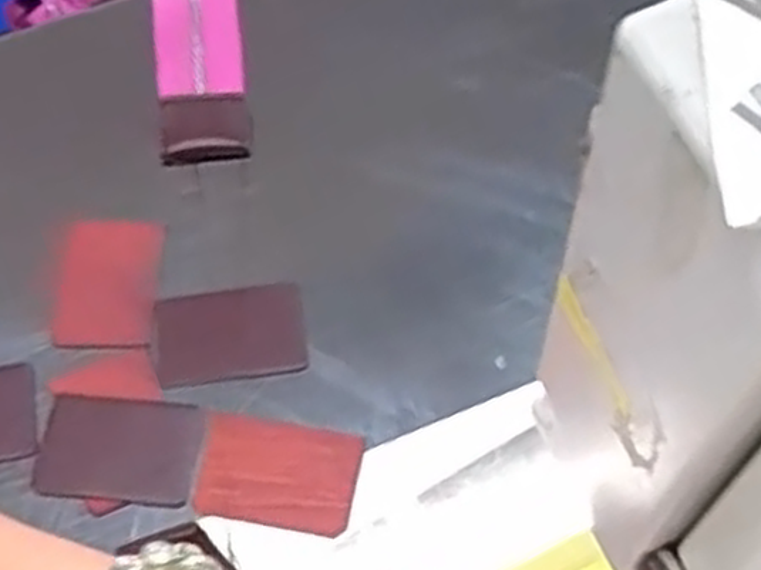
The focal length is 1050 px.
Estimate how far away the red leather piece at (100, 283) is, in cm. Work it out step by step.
Edge pixels: (107, 220), (107, 347)
Physical size ≈ 4.7 cm
Size in pixels = 347 - 220 = 127 px
Depth = focal length · physical size / size in pixels = 1050 · 4.7 / 127 = 38.9 cm
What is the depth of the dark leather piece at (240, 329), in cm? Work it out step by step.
Edge pixels: (153, 347), (305, 326)
Physical size ≈ 5.5 cm
Size in pixels = √((305 - 153)² + (347 - 326)²) = 153 px
Depth = focal length · physical size / size in pixels = 1050 · 5.5 / 153 = 37.7 cm
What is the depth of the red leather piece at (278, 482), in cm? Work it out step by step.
Edge pixels: (200, 462), (355, 488)
Physical size ≈ 5.2 cm
Size in pixels = √((355 - 200)² + (488 - 462)²) = 157 px
Depth = focal length · physical size / size in pixels = 1050 · 5.2 / 157 = 34.8 cm
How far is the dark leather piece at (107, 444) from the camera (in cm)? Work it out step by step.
Edge pixels: (41, 442), (198, 457)
Physical size ≈ 5.3 cm
Size in pixels = √((198 - 41)² + (457 - 442)²) = 158 px
Depth = focal length · physical size / size in pixels = 1050 · 5.3 / 158 = 35.2 cm
